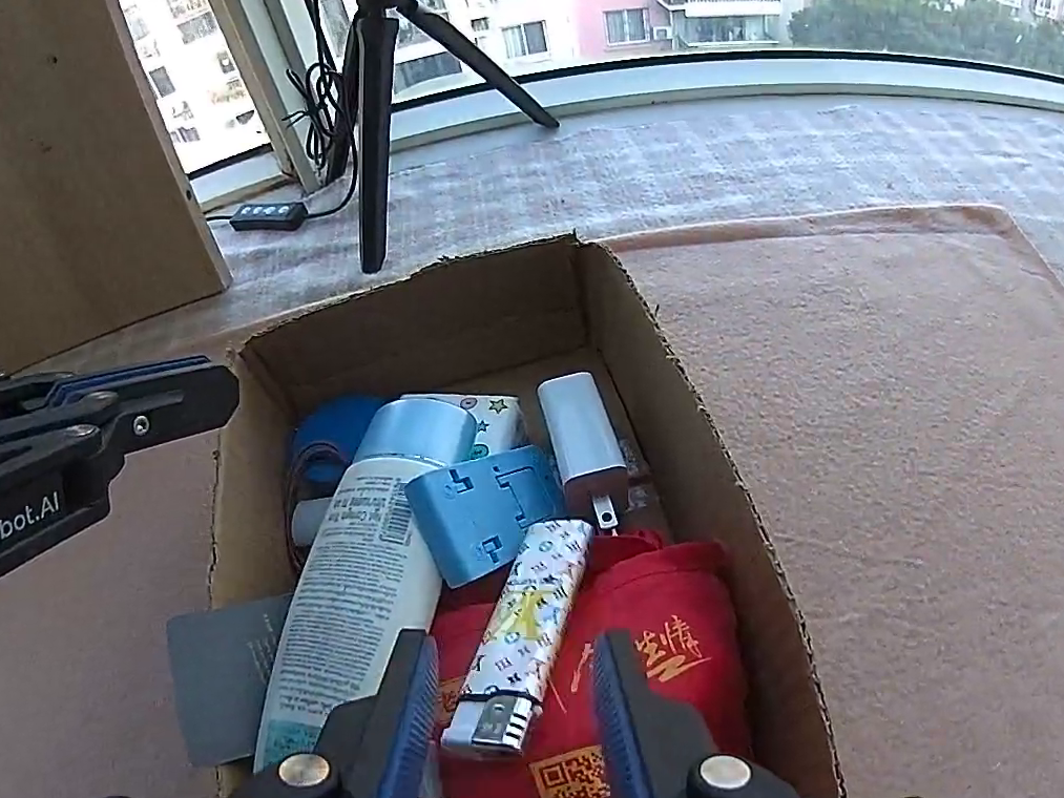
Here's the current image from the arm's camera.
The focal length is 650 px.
From the camera's view, which side of the white spray bottle at (353, 585) faces away from the white charger, left or right, so a sideways reach there won't hit the white charger?
Answer:
Left.
Should a person facing the camera turn right to look at the cardboard box at (763, 585)?
Answer:
No.
To drag the white spray bottle at (353, 585) toward the centre of the photo, which way should it be pulled, left or right?
Answer:
Right.
After a quarter turn clockwise of the image, which of the white charger or the white spray bottle at (353, 585) lies closer to the right edge?
Answer:
The white charger.
